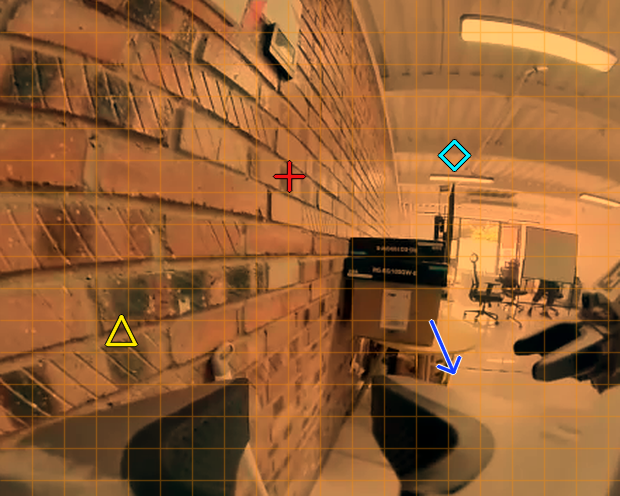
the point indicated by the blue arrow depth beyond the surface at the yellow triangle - 140 centimetres
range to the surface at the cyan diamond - 308 centimetres
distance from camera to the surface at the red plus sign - 40 centimetres
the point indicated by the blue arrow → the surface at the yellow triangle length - 231 centimetres
